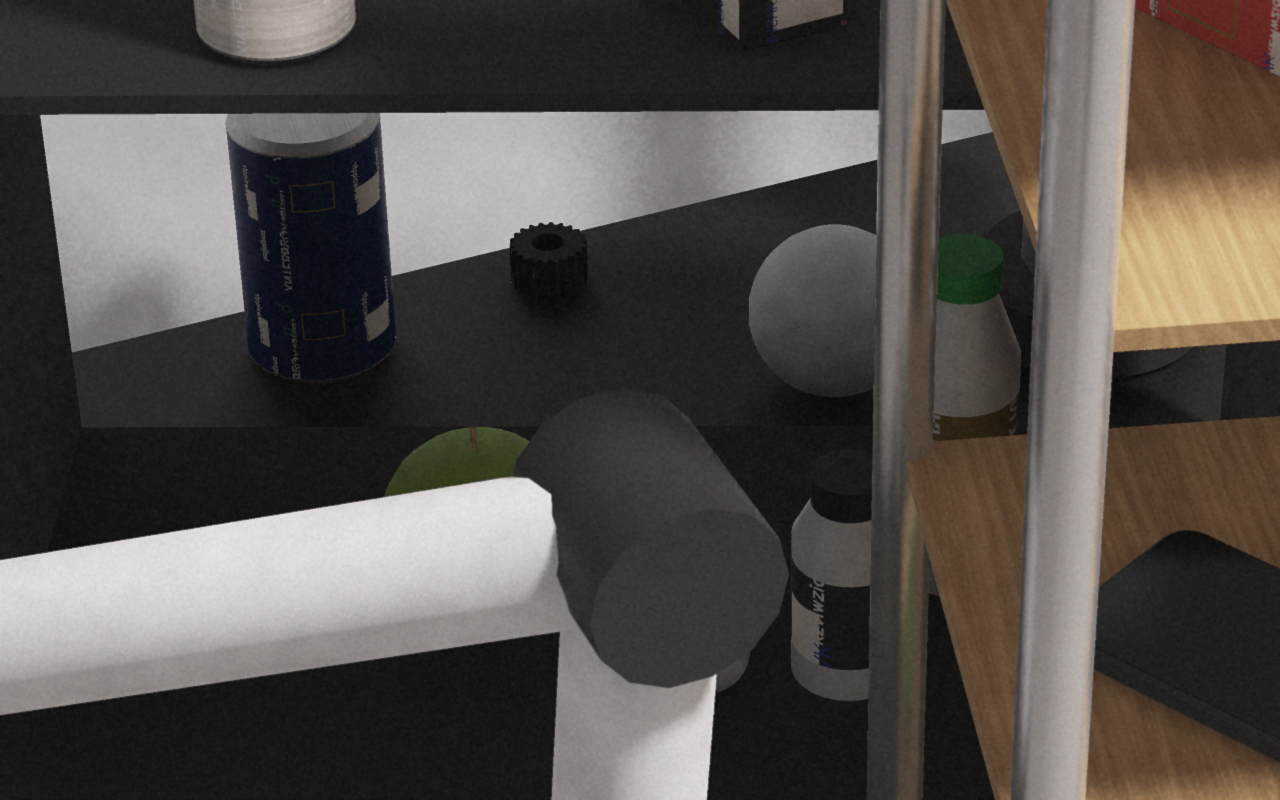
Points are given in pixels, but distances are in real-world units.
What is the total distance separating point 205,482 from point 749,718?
277 millimetres

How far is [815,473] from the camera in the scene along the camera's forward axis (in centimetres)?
134.1

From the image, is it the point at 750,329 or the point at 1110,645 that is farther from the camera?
the point at 750,329

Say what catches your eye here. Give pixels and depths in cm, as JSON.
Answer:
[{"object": "can", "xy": [313, 242], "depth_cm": 153.2}, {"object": "bottle", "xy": [833, 578], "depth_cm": 134.3}]

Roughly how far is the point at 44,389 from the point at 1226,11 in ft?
2.112

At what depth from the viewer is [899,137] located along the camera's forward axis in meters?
1.097

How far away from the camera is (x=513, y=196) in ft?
5.775

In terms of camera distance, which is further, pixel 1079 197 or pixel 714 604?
pixel 714 604

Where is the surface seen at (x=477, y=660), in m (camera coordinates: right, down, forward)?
(-0.064, 0.102, 1.401)

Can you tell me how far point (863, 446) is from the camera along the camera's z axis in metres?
1.516

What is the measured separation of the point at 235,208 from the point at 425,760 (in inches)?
12.15

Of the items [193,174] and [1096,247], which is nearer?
[1096,247]

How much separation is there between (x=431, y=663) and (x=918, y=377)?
32.5cm

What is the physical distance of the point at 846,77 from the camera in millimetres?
1167

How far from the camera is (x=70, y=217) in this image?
1.667 m

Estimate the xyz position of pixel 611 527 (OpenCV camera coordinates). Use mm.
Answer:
(-7, 31, 879)

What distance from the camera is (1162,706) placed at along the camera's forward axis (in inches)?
41.60

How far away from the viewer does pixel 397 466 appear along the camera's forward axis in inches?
59.50
